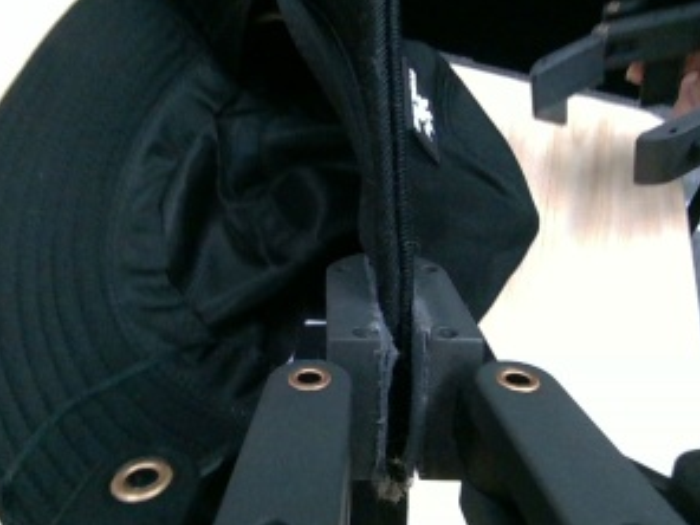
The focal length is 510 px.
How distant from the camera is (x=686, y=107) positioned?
26.8 centimetres

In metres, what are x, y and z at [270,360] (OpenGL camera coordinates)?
(-0.034, -0.042, -0.216)

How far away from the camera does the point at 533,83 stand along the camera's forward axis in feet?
0.865

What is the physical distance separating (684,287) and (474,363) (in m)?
0.238

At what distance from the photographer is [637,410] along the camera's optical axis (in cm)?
22.0

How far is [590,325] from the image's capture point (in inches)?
9.61

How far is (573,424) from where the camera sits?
62 mm

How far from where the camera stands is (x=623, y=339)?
24.1cm

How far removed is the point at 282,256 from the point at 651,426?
17.2 centimetres

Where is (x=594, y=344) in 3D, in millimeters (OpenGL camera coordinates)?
(112, -38, -238)

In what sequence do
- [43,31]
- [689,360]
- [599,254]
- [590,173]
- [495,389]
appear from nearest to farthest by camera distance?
[495,389]
[689,360]
[599,254]
[590,173]
[43,31]

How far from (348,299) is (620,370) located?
18.7 centimetres

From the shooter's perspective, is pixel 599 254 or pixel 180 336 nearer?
pixel 180 336

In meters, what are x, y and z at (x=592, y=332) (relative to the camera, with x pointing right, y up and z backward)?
(0.113, -0.033, -0.242)

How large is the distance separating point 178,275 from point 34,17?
271 mm

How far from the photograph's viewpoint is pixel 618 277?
264 millimetres

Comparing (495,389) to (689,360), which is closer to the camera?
(495,389)

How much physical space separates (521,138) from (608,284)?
113 millimetres

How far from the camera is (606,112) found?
351 millimetres

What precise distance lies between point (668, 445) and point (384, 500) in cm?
17.9

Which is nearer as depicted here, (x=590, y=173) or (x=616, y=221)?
(x=616, y=221)

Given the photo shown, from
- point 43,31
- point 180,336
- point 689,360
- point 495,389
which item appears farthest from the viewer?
point 43,31

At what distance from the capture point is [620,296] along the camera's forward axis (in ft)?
0.841
